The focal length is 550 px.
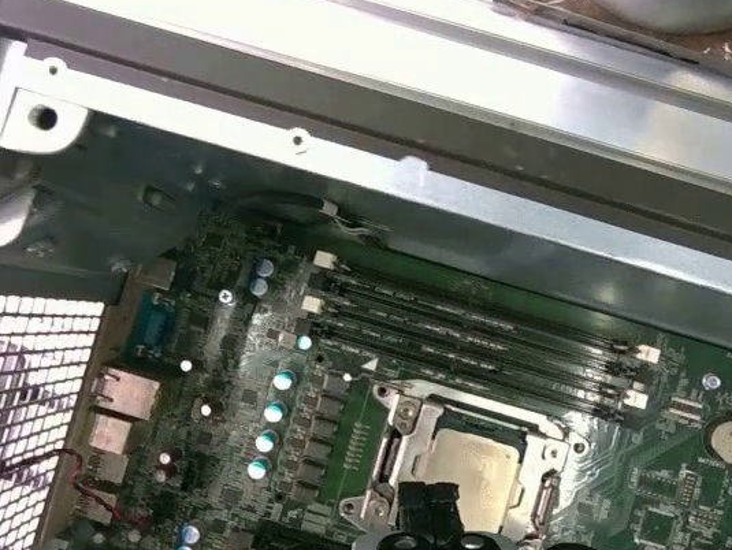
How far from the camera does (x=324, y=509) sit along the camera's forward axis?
24.5 cm

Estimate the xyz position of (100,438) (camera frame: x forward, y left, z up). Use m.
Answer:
(0.224, 0.109, -0.067)

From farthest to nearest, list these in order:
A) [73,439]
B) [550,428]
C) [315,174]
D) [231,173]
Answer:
[550,428] > [73,439] > [231,173] > [315,174]

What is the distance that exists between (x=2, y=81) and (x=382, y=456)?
0.635ft

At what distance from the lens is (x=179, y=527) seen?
0.806 feet

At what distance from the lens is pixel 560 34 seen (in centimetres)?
28.3

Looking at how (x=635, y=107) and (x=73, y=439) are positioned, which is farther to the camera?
(x=635, y=107)

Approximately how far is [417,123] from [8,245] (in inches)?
3.72

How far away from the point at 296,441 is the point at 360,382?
0.130 ft

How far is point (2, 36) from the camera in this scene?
111 millimetres

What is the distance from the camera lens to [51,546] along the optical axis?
0.22 m

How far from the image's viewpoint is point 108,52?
0.11 m

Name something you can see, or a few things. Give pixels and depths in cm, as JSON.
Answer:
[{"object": "thin silvery cover", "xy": [407, 443], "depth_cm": 24.0}]

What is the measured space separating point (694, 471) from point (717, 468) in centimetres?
1.1

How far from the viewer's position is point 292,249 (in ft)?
0.84

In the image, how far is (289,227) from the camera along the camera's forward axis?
25.7 centimetres

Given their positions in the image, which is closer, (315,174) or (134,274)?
(315,174)

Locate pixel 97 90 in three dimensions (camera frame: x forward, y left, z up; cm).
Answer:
(10.9, 5.2, 3.6)
